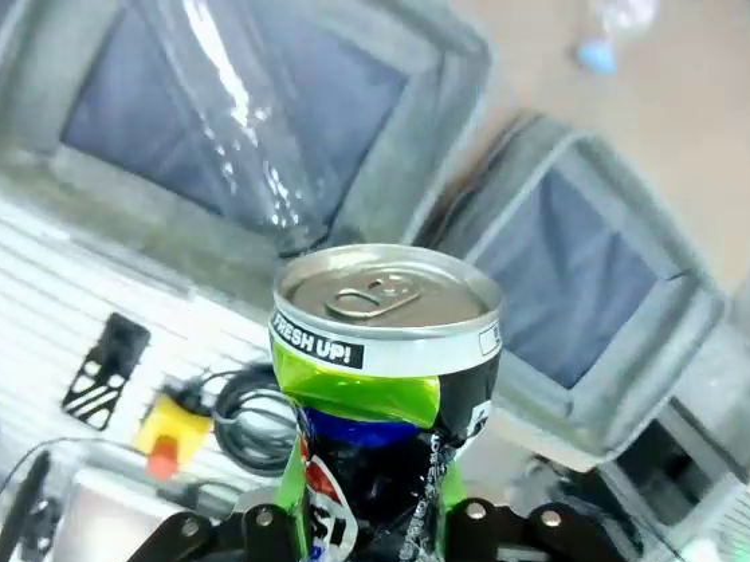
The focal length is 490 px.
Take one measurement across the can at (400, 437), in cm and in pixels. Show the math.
Real span ≈ 8.6 cm
Edge pixels: (377, 245), (415, 559)
Span in the image = √((415 - 377)² + (559 - 245)²) = 316 px
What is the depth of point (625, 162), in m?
0.305
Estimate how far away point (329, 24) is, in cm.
30.1
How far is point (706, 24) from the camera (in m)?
0.330
